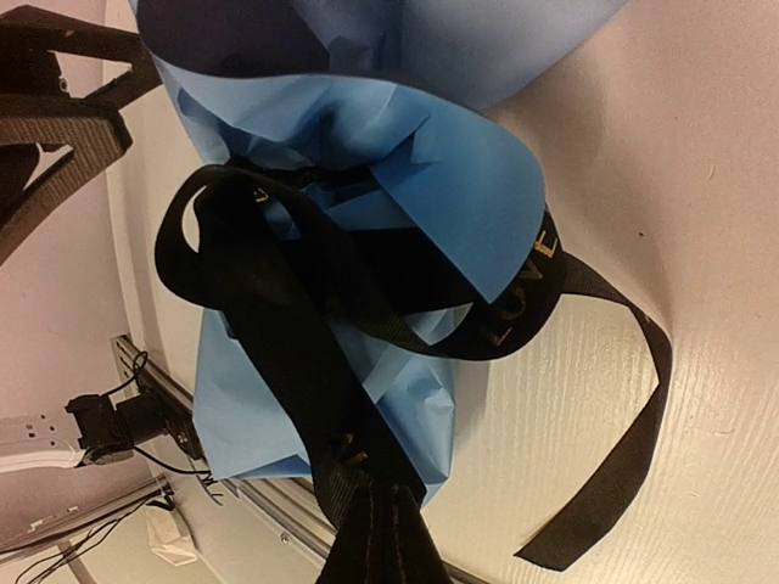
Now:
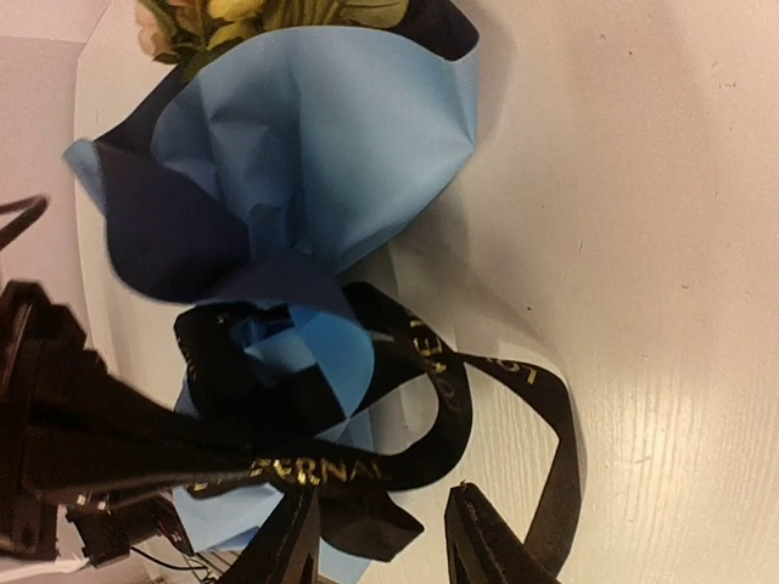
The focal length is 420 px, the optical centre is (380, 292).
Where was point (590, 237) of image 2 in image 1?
[726, 167]
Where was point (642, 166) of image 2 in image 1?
out of view
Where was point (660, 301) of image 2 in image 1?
out of view
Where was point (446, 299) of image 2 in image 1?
hidden
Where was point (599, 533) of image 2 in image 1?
[658, 503]
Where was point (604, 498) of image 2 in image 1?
[674, 466]
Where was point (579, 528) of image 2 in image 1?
[639, 495]
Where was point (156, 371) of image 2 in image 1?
hidden
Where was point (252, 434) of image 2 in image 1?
moved
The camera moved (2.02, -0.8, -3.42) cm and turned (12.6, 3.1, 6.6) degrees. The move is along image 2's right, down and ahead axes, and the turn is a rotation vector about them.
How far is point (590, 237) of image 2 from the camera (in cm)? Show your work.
Same point in image 1: (726, 167)
Lens distortion: too large to triangulate
Estimated depth ≈ 14.5 cm
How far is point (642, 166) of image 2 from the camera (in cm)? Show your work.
Same point in image 1: out of view, so can't triangulate
Estimated depth ≈ 12.9 cm
